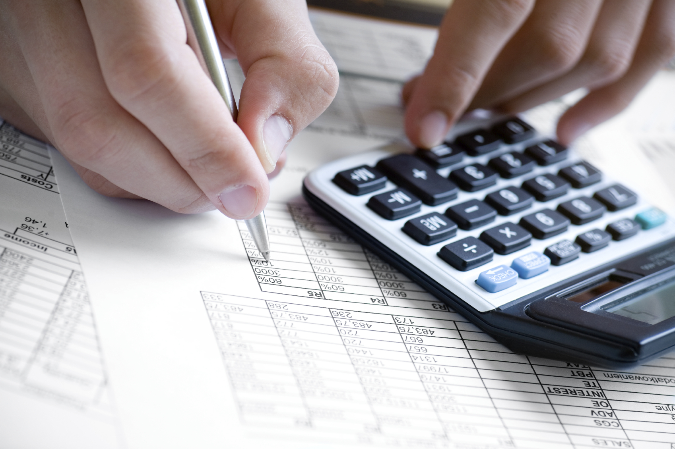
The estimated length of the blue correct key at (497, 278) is 1.0 centimetres.
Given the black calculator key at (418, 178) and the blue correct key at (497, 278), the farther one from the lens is the black calculator key.
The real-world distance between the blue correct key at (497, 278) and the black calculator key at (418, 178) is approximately 4.3 centimetres.
